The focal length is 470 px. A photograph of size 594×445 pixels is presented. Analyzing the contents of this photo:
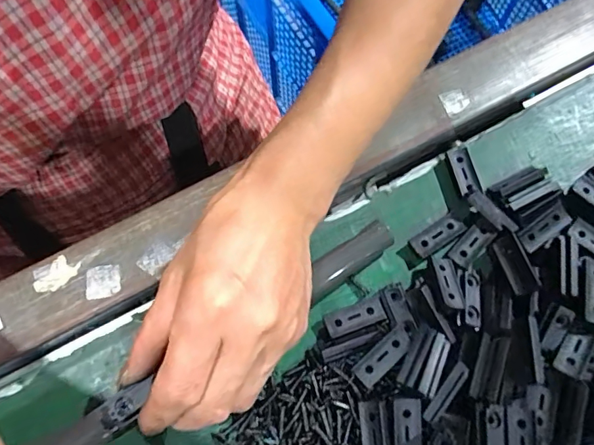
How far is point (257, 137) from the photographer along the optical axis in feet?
1.599

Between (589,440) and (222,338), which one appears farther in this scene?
(589,440)

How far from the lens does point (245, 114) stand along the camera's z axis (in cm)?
48.0

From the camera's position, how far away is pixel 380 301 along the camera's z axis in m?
0.277

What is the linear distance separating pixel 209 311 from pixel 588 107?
29.1cm

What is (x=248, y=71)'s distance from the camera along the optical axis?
49.0 centimetres

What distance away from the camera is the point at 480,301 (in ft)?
0.886

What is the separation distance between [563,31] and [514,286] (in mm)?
195

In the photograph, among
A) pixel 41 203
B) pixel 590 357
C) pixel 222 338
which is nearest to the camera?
pixel 222 338

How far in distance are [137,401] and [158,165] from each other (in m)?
0.219

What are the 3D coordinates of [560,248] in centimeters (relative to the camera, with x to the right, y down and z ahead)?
(15.0, 1.5, 26.7)

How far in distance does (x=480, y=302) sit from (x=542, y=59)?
0.184 meters

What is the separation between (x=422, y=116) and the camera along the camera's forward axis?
0.314 m

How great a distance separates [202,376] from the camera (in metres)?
0.202

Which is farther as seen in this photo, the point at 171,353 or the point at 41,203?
the point at 41,203

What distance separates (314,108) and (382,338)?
0.433 ft

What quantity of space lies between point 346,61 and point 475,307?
0.156m

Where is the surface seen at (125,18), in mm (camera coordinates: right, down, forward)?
(-86, -103, 241)

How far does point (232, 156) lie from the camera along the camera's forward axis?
46.9 cm

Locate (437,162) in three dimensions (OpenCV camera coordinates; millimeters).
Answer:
(93, -40, 313)

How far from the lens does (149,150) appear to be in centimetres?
38.8

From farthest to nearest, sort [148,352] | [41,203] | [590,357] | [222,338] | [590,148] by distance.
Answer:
[41,203], [590,148], [590,357], [148,352], [222,338]

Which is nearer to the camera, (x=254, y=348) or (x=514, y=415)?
(x=254, y=348)
